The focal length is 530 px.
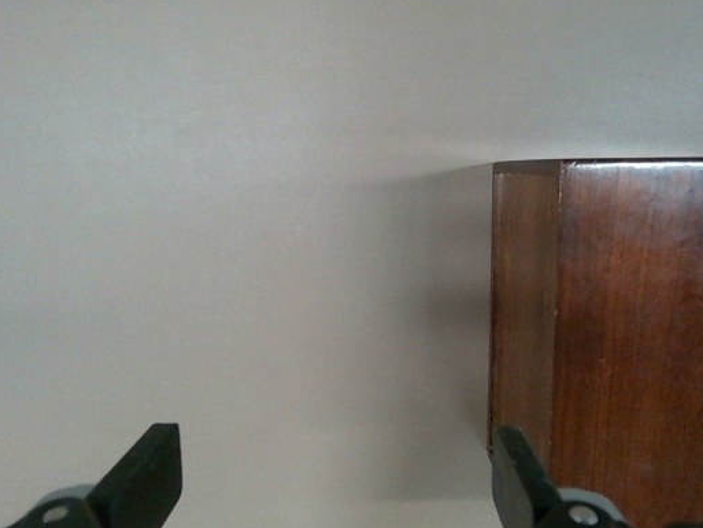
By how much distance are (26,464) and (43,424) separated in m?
0.057

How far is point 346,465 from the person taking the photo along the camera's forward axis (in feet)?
2.142

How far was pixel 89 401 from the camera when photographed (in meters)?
0.648

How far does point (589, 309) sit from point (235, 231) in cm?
38.4

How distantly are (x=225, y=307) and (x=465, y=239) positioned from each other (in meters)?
0.287

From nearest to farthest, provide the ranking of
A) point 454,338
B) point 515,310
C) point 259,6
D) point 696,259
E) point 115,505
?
point 115,505 → point 696,259 → point 515,310 → point 259,6 → point 454,338

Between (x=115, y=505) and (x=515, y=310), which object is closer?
(x=115, y=505)

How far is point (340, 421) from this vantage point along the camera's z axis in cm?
64.3

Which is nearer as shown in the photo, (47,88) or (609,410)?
(609,410)

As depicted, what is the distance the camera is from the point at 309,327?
624mm

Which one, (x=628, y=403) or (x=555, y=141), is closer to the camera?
(x=628, y=403)

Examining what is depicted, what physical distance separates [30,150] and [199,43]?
225mm

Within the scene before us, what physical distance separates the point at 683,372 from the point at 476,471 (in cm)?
31.9

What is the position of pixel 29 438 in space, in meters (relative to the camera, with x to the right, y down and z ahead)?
(-0.391, 0.211, 0.659)

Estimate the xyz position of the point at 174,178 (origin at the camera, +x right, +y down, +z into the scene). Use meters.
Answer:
(-0.198, -0.095, 0.599)

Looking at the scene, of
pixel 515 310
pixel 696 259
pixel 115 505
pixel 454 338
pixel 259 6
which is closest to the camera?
pixel 115 505

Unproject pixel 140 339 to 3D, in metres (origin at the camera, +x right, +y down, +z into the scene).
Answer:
(-0.248, 0.088, 0.633)

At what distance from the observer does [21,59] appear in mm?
581

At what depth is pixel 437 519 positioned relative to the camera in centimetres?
66.2

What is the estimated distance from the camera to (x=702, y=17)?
0.550m

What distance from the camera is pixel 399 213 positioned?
0.598m

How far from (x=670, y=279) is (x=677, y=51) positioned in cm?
31.8

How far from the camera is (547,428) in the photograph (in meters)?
0.420
